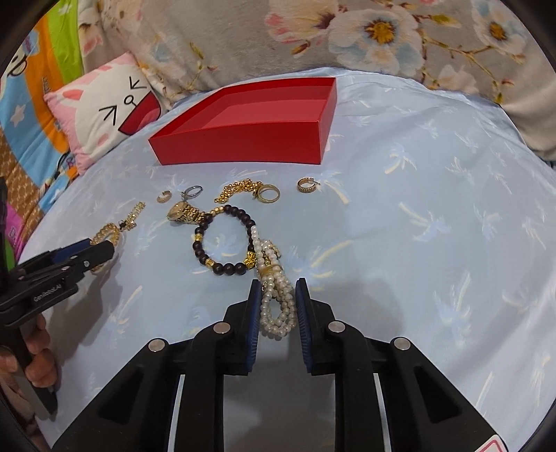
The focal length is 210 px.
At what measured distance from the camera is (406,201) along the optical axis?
0.538 ft

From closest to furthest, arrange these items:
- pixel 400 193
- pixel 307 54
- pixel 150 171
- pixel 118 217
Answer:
pixel 400 193 → pixel 118 217 → pixel 150 171 → pixel 307 54

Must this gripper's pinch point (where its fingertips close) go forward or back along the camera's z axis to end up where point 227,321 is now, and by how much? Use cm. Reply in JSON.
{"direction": "back", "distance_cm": 4.4}

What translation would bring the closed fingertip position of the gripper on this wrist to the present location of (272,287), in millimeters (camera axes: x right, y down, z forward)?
(-5, -6, -7)

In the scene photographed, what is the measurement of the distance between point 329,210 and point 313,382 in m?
0.126

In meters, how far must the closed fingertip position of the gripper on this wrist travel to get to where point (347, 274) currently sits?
0.044

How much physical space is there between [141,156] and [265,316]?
398 mm

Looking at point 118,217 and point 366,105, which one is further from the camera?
point 366,105

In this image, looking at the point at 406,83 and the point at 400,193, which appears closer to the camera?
the point at 400,193

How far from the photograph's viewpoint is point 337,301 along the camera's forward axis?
0.397 ft

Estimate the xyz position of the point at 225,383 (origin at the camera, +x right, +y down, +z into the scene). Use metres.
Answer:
(-0.030, 0.084, 0.097)

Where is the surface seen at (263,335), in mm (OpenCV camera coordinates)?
(-9, 58, 114)

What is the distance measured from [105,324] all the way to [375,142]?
1.115 feet

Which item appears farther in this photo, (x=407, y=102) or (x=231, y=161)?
(x=407, y=102)

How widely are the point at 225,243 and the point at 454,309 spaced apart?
0.567 ft

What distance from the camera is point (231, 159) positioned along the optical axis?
24.0 cm

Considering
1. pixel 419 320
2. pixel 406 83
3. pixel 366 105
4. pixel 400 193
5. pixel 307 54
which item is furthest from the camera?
pixel 307 54

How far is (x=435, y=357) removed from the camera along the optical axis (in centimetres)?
8.4

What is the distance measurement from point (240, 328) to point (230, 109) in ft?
1.454

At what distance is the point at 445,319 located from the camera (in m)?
0.096

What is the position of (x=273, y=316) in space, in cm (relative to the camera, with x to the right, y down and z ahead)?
(-0.3, 4.8, 11.9)

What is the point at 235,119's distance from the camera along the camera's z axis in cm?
34.6

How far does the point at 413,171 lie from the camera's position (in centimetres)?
18.8

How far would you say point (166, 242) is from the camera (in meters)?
0.175

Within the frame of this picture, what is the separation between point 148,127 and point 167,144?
1.134ft

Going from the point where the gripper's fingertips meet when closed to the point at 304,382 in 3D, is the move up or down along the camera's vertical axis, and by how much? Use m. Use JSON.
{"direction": "down", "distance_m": 0.042}

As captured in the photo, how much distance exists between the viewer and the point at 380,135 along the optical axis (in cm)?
23.4
